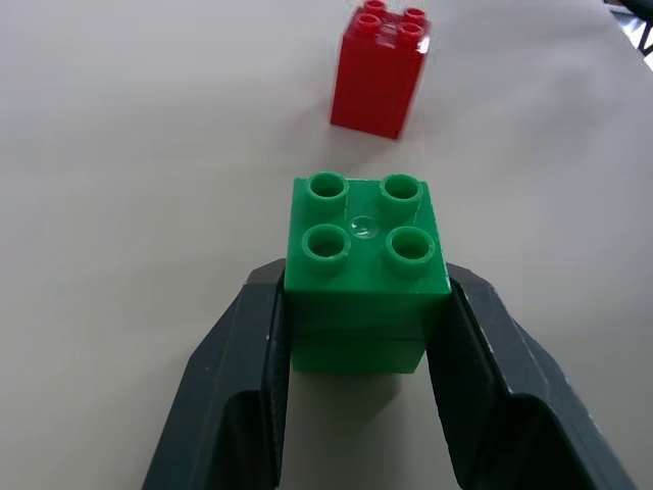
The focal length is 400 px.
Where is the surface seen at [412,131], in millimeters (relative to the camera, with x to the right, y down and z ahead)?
(38, -51, 178)

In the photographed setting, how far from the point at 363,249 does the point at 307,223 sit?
14 millimetres

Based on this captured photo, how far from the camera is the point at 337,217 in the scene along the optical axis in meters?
0.087

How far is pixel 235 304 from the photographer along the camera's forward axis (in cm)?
7.4

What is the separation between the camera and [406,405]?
9.3 cm

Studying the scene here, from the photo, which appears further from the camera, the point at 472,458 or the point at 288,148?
the point at 288,148

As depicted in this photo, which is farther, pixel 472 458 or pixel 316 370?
pixel 316 370

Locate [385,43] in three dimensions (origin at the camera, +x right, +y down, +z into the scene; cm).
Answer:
(2.2, -7.5, 14.8)

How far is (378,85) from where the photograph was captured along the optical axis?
0.520 feet

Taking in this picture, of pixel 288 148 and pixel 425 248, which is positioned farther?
pixel 288 148

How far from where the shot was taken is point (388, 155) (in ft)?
0.550

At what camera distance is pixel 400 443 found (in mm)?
87

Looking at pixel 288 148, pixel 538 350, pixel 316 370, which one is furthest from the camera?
pixel 288 148

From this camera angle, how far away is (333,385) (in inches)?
3.73

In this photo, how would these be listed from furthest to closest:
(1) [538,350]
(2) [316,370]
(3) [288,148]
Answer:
(3) [288,148]
(2) [316,370]
(1) [538,350]

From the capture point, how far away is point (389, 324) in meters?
0.082

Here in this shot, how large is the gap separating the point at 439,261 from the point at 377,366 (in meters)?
0.032

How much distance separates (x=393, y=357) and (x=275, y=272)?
0.116ft

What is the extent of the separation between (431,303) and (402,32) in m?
0.115

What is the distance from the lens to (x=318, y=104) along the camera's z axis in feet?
0.605

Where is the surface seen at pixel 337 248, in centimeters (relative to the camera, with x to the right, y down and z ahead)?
(0.2, 0.0, 8.1)
